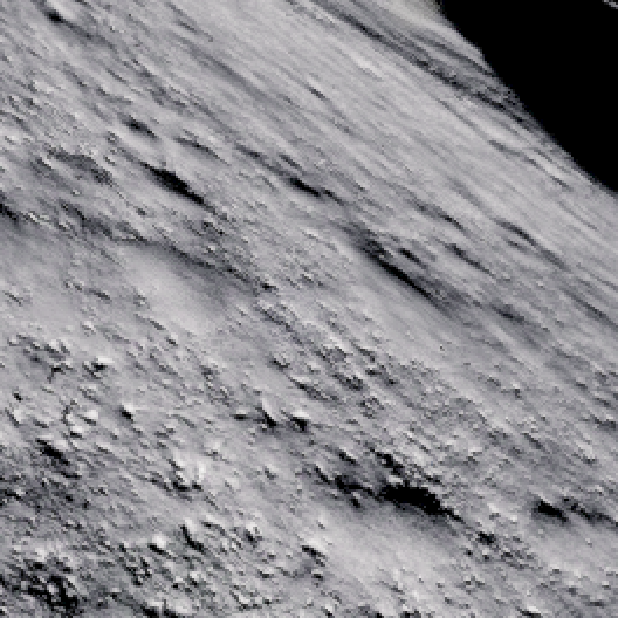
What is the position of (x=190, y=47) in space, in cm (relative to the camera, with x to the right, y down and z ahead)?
(-164, -364, 1000)

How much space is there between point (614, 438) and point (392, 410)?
298 cm

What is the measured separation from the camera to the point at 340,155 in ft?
32.4

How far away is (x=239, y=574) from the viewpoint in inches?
156

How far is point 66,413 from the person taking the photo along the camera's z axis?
4.10 meters

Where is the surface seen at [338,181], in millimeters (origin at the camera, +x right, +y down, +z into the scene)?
(372, -1593, 9038)

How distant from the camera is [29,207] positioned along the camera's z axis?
5.22 m

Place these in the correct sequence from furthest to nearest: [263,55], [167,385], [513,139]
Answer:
[513,139]
[263,55]
[167,385]

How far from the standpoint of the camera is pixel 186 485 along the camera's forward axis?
418 centimetres

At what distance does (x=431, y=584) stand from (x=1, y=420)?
2494mm

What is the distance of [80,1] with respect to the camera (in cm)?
905

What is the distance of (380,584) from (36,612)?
1.83 meters

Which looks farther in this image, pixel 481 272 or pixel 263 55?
pixel 263 55

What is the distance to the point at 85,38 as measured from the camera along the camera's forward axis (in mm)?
8176

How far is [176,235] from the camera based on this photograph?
600 cm

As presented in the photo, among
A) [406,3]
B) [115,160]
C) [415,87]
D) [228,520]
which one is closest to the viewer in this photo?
[228,520]

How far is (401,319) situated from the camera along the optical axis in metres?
7.04

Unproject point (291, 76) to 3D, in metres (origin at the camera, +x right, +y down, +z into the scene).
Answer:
(-0.28, -3.81, 11.73)

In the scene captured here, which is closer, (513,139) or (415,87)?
(415,87)

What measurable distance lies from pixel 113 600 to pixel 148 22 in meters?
8.28

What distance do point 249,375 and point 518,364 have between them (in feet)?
11.7

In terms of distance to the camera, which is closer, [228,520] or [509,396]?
[228,520]

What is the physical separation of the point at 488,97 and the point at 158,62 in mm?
15729
